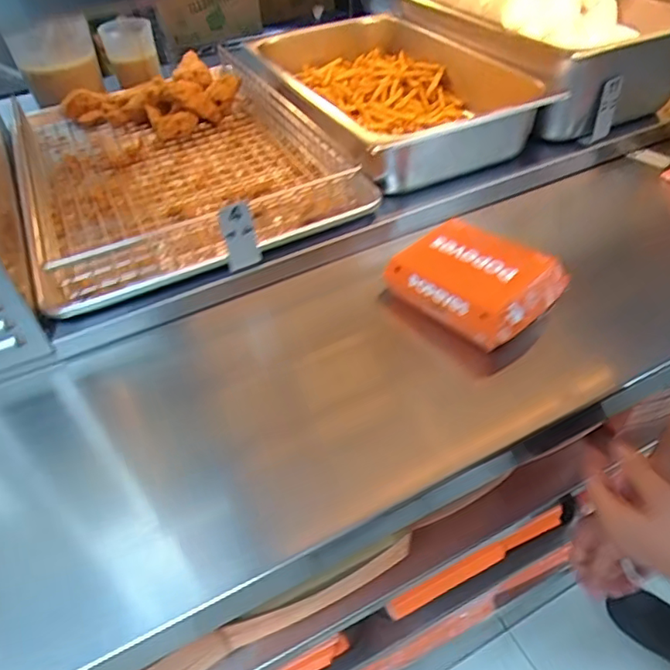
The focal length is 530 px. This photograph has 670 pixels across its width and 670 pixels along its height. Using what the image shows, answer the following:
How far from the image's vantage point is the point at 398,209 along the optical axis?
0.767 metres

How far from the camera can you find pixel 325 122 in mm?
837

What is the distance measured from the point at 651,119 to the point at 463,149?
387 mm

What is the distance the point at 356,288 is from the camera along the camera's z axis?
71.1 centimetres

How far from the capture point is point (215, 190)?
2.646ft

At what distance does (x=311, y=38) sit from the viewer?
1008 mm

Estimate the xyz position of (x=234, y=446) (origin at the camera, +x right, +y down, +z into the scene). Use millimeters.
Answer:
(-147, 162, 776)

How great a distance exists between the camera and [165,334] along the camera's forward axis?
673 mm

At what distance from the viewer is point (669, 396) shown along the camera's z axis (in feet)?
2.377

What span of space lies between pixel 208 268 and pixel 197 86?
0.492 meters

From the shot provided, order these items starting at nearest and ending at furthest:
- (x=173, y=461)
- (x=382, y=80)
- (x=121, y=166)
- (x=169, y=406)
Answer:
(x=169, y=406) < (x=173, y=461) < (x=121, y=166) < (x=382, y=80)

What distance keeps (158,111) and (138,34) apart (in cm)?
31.0

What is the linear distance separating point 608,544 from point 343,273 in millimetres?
444

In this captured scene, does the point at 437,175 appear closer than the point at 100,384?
No

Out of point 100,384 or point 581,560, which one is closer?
point 581,560

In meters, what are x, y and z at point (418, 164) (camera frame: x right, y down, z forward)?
(0.113, -0.232, 0.726)

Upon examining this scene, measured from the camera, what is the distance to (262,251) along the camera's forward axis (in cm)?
67.6

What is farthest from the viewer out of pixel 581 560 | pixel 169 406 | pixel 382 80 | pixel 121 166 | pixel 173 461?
pixel 382 80

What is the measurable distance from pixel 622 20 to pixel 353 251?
65.7 cm

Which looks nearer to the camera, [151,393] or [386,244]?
[151,393]

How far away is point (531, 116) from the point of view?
0.779 meters

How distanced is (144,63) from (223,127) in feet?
1.567

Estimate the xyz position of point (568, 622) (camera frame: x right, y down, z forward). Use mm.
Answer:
(489, 602, 1117)
